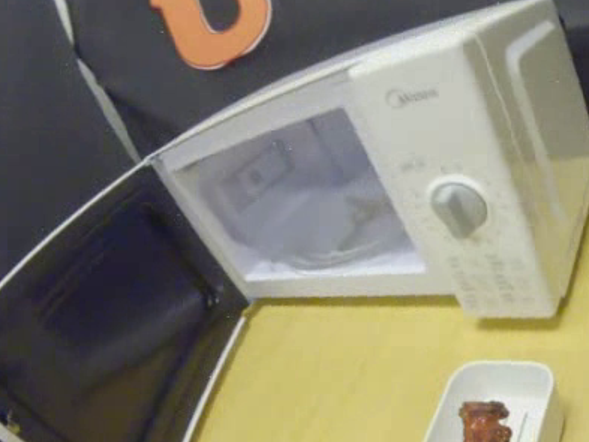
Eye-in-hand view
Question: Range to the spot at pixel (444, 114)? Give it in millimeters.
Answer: about 289 millimeters

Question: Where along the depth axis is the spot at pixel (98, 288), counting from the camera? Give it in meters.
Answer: about 0.475 meters

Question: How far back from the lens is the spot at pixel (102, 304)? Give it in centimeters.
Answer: about 47.0 centimeters

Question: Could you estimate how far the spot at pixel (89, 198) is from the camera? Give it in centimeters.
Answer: about 112.7 centimeters

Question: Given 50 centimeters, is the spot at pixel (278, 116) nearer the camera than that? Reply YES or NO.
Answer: YES

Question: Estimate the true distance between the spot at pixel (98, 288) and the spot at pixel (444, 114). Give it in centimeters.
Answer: about 38.3 centimeters

